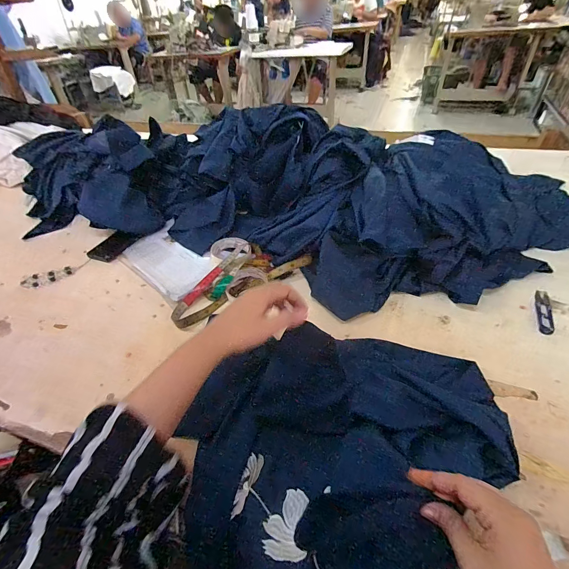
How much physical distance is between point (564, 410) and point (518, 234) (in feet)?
1.23

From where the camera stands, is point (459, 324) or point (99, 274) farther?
point (99, 274)

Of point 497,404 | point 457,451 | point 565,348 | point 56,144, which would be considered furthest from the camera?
point 56,144

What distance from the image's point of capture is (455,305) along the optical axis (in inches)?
22.90

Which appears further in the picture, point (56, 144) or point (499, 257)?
point (56, 144)

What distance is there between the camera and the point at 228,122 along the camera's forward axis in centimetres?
90.5

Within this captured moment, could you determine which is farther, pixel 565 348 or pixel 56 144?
pixel 56 144

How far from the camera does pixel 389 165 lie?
70.9cm

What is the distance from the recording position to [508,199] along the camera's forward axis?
2.327 feet

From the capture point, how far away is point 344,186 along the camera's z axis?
69.6 cm

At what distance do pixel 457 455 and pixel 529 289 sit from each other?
390 millimetres

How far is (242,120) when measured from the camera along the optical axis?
0.88 meters

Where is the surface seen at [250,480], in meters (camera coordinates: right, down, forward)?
(-0.039, 0.223, 0.366)

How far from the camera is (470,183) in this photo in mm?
691

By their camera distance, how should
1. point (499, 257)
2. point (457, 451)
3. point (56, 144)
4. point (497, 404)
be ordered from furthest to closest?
point (56, 144) → point (499, 257) → point (497, 404) → point (457, 451)

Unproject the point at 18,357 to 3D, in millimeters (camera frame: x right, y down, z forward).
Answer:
(-467, 128, 558)

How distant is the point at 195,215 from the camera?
0.80 m

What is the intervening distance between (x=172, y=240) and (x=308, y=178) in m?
0.35

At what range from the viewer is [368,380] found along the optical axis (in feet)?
1.39

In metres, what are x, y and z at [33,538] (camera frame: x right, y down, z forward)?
(-0.198, 0.200, 0.249)

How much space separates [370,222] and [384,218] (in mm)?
26

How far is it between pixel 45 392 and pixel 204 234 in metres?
0.43

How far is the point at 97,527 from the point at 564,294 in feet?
2.45
